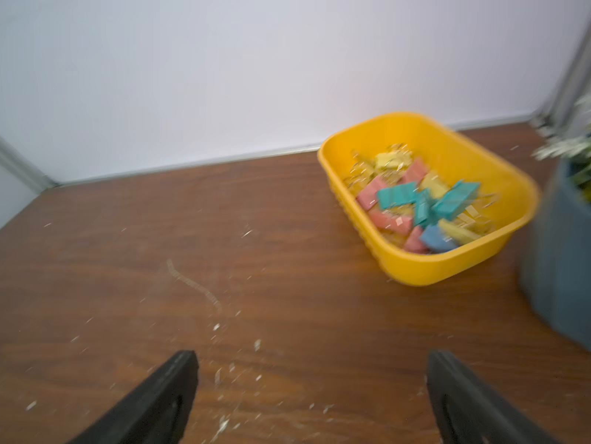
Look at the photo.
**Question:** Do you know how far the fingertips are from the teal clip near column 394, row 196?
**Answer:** 27.2 cm

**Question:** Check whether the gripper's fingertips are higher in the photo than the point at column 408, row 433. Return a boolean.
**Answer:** true

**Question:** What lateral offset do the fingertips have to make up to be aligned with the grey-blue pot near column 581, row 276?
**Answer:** right: 19.0 cm

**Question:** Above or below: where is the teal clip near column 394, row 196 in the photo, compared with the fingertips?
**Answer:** above

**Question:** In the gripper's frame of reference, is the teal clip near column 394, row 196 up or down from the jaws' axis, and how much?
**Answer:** down: 2.7 cm

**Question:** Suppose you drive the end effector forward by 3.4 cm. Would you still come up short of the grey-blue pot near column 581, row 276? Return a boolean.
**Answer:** true

